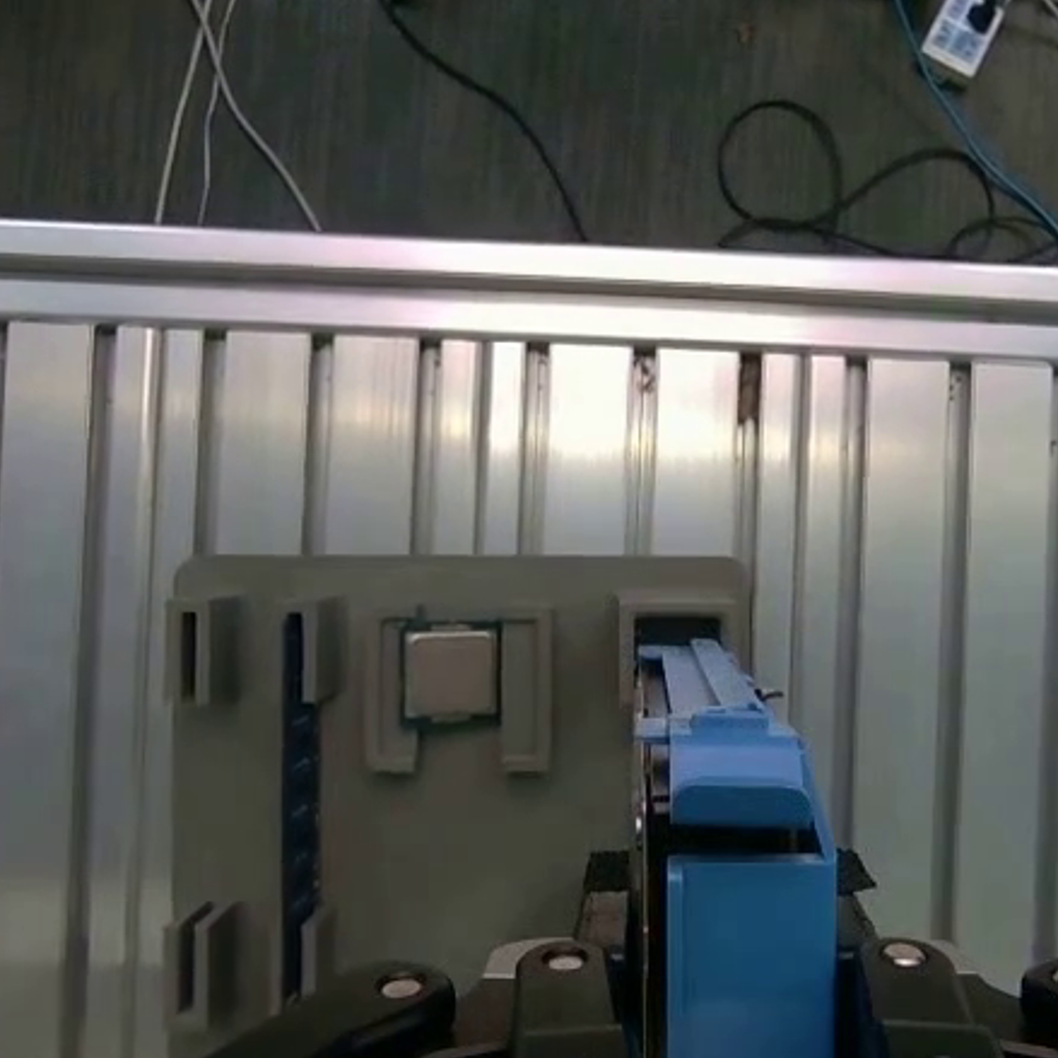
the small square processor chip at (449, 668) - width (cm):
3.2
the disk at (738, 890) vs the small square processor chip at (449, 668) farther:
small square processor chip
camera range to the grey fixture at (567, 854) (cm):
34.3
